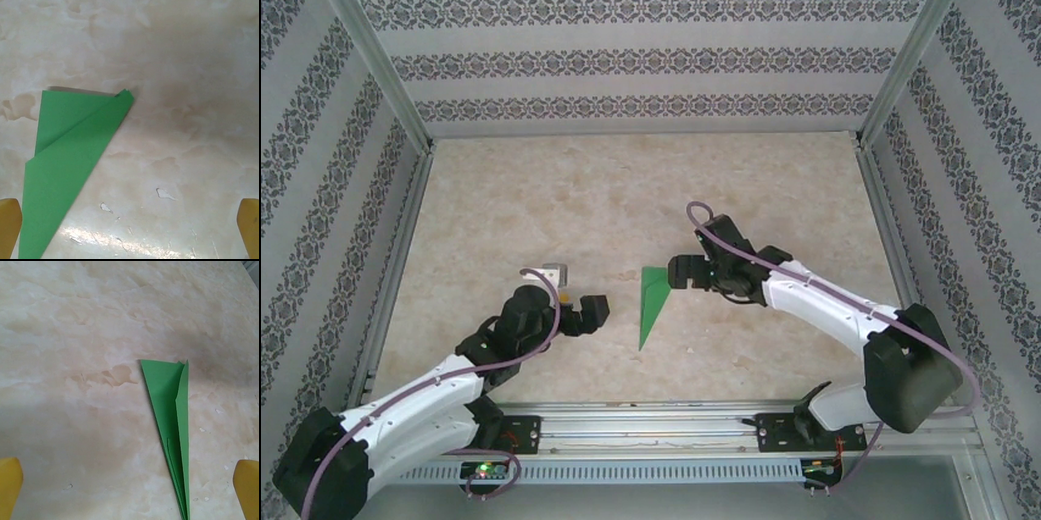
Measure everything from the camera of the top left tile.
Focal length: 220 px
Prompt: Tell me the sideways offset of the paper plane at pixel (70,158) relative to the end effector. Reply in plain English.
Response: My estimate is 5.1 cm to the left.

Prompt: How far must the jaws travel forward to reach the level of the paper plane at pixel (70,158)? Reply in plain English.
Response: 9.3 cm.

